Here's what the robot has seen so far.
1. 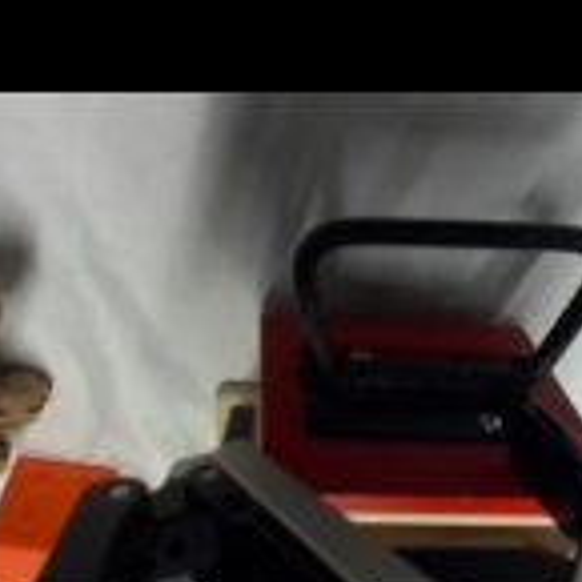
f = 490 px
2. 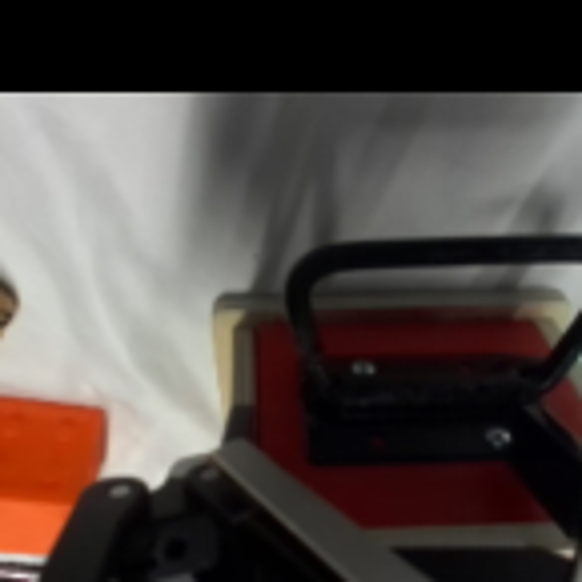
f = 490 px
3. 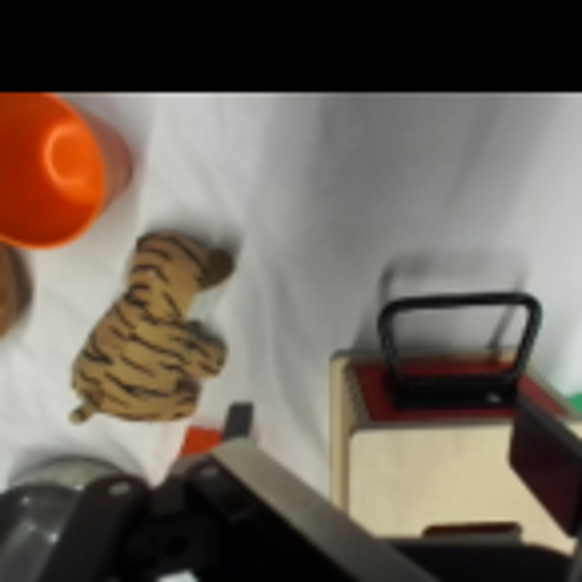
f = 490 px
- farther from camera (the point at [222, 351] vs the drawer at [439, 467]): The point at [222, 351].
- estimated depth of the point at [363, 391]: 12 in.
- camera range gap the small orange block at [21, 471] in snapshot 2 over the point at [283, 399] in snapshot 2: 2 in.
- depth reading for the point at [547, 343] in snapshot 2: 7 in.
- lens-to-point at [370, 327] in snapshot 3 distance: 14 in.
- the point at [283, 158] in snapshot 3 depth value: 13 in.
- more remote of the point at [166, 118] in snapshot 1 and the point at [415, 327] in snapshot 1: The point at [415, 327] in snapshot 1.
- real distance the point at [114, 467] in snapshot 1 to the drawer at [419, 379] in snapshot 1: 8 in.
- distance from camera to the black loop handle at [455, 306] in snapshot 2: 8 in.
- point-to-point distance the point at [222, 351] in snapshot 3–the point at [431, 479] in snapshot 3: 7 in.
